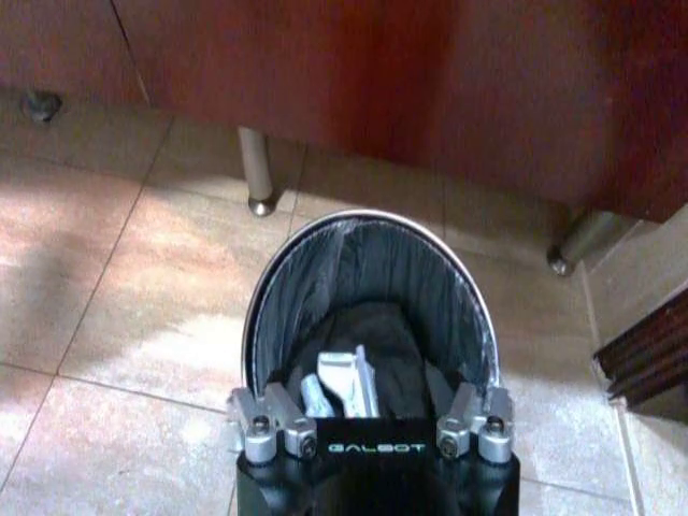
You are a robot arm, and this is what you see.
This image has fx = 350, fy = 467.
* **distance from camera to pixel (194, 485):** 49.3cm
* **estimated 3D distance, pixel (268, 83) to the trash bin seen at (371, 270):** 23.2cm
